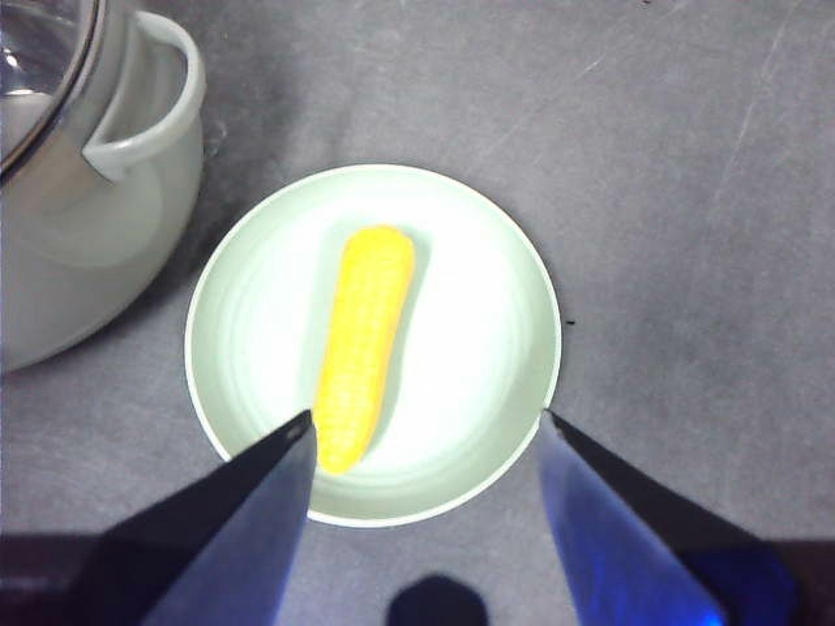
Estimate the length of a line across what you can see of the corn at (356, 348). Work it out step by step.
Real span ≈ 3.3 cm
Edges: (327, 342), (390, 357)
Span in the image = √((390 − 327)² + (357 − 342)²) = 65 px
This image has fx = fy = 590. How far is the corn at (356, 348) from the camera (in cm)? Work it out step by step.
Distance from the camera = focal length × real span / span in the image = 590 × 3.3 / 65 = 30.0 cm
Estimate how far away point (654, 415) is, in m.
0.330
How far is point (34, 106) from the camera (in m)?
0.364
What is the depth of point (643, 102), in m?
0.387
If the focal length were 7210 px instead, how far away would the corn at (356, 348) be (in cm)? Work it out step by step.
Distance from the camera = focal length × real span / span in the image = 7210 × 3.3 / 65 = 366.0 cm
